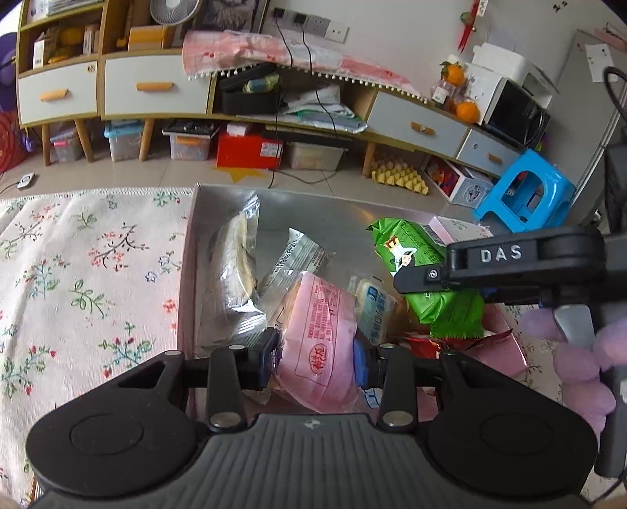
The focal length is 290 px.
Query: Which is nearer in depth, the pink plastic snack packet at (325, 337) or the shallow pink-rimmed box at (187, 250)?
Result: The pink plastic snack packet.
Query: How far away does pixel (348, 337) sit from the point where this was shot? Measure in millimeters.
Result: 141 mm.
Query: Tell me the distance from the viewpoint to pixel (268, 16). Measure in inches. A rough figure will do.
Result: 30 in.
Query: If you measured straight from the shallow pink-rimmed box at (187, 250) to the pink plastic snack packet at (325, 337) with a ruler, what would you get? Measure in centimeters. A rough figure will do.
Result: 10 cm.
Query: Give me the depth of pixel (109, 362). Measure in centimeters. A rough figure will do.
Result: 14 cm.
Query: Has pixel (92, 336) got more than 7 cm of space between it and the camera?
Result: Yes.
